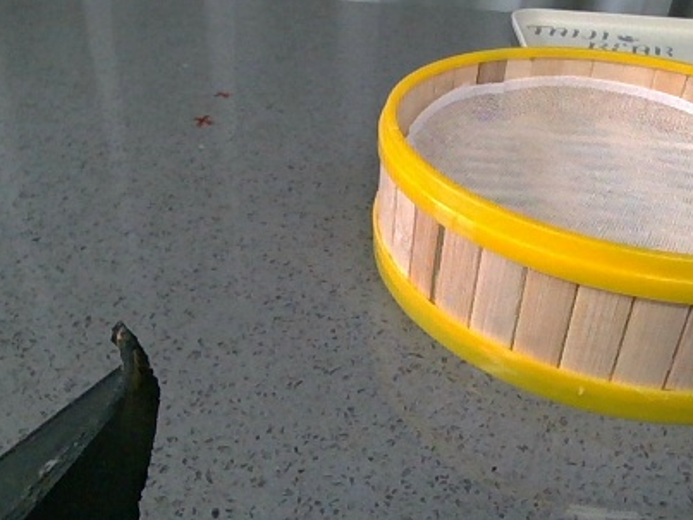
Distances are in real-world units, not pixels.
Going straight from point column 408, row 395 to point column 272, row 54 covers 40.6 cm.
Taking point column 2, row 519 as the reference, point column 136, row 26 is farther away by 57.4 cm.
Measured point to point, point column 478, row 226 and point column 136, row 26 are 51.9 cm apart.
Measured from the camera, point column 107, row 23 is 64.5 cm away.
